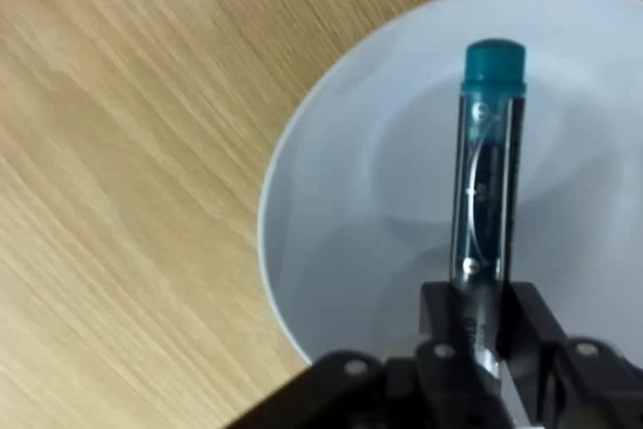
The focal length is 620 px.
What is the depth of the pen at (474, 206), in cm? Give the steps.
True span ≈ 1.4 cm
Endpoints: (454, 205), (512, 210)
Apparent span = √((512 - 454)² + (210 - 205)²) = 58 px
Distance from the camera = focal length × true span / apparent span = 620 × 1.4 / 58 = 15.0 cm
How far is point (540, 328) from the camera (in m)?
0.144
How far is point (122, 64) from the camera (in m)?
0.241
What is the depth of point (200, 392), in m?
0.324
